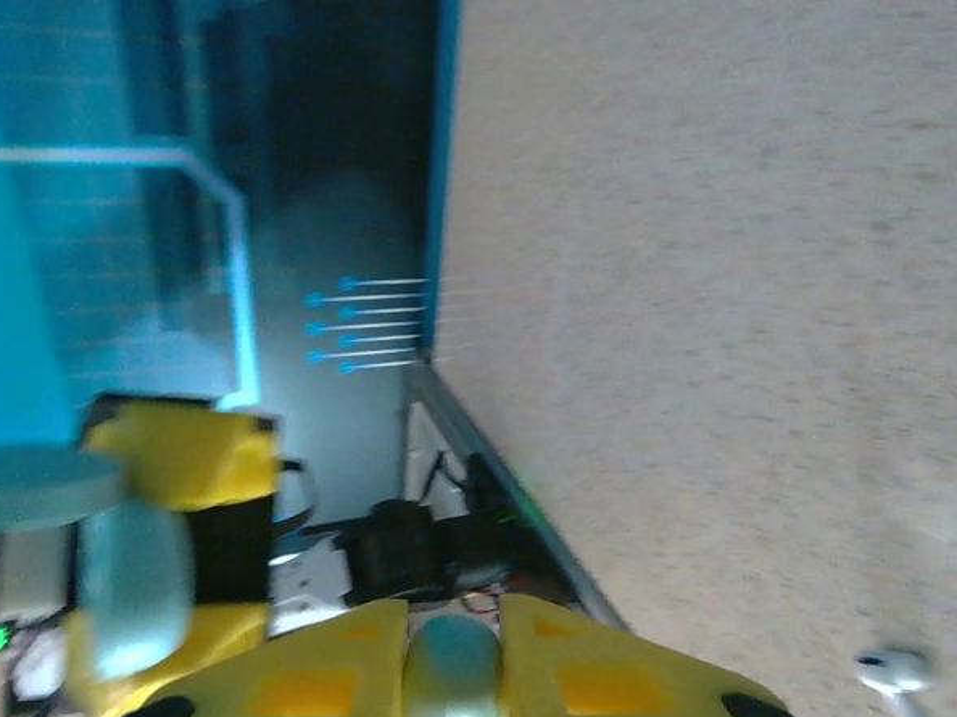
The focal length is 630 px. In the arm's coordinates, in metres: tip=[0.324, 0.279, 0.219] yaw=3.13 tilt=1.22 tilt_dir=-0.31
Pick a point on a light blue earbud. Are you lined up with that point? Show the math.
Light blue earbud: pixel (451, 685)
Where the gripper would land if lowered vertically: (453, 627)
Gap right in the image ≈ 0.010 m
Gap up in the image ≈ -0.002 m
Image right, in the arm's axes = (cos(yaw), sin(yaw)) = (cos(3.13), sin(3.13)) = (-1.000, 0.012)
Image up, in the arm's axes = (-sin(yaw), cos(yaw)) = (-0.012, -1.000)
Move = gap right × image right + gap up × image up = 0.010 × (-1.000, 0.012) + (-0.002) × (-0.012, -1.000) = (-0.010, 0.002) m
Target = tip + move = (0.324, 0.279) + (-0.010, 0.002) = (0.314, 0.281) m
Distance to move = √((-0.010)² + 0.002²) = 0.010 m
Lined up (within 0.02 m)? 0.010 < 0.02, so yes
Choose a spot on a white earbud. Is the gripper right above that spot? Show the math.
White earbud: pixel (899, 675)
Where the gripper would land if lowered vertically: (453, 627)
Gap right in the image ≈ -0.065 m, after correcting for the viewing angle (in raw pixels, the point is right of the landing spot)
Gap up in the image ≈ -0.102 m
Image right, in the arm's axes = (cos(yaw), sin(yaw)) = (cos(3.13), sin(3.13)) = (-1.000, 0.012)
Image up, in the arm's axes = (-sin(yaw), cos(yaw)) = (-0.012, -1.000)
Move = gap right × image right + gap up × image up = -0.065 × (-1.000, 0.012) + (-0.102) × (-0.012, -1.000) = (0.066, 0.101) m
Target = tip + move = (0.324, 0.279) + (0.066, 0.101) = (0.390, 0.380) m
Distance to move = √(0.066² + 0.101²) = 0.121 m
Lined up (within 0.02 m)? 0.121 ≥ 0.02, so no
